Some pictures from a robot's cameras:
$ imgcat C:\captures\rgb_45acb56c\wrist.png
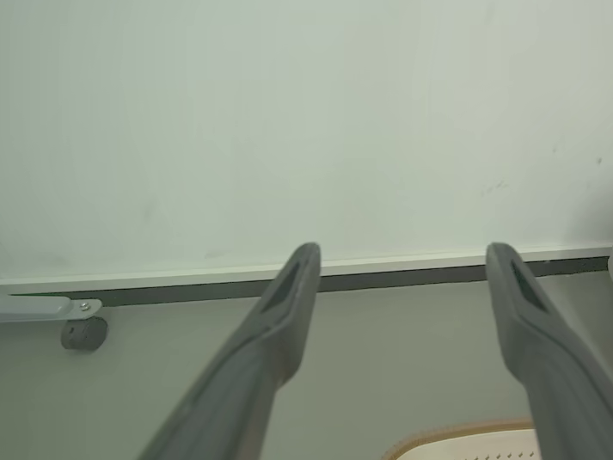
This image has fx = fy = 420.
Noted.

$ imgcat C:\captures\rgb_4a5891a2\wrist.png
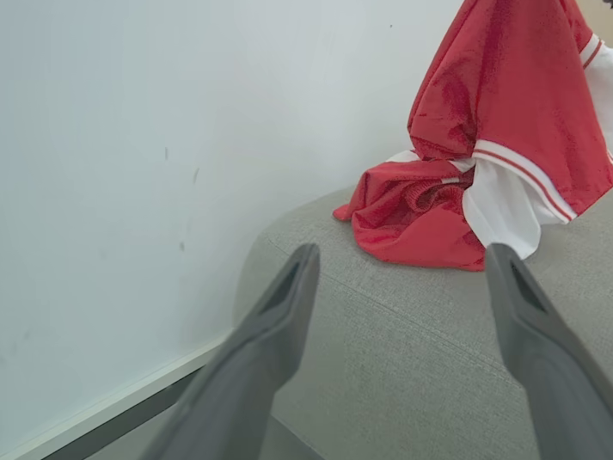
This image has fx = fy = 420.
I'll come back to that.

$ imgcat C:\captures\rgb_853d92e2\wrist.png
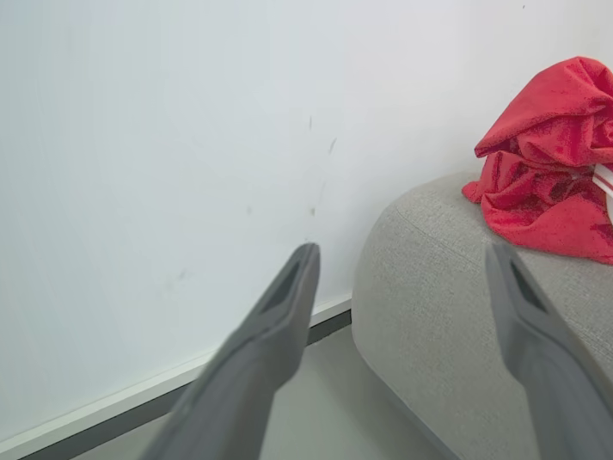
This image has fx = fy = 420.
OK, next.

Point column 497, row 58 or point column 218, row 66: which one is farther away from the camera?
point column 497, row 58
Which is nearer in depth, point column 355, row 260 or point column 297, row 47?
point column 297, row 47
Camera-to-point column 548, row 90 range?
approx. 34.6 cm
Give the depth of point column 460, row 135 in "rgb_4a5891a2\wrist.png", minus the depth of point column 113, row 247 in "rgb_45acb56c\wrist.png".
-38.7 cm
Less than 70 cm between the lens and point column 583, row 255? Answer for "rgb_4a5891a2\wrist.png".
yes
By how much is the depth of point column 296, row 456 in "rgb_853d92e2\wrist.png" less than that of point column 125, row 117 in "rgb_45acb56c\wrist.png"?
9.5 cm
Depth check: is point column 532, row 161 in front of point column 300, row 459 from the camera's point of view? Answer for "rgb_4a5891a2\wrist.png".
yes
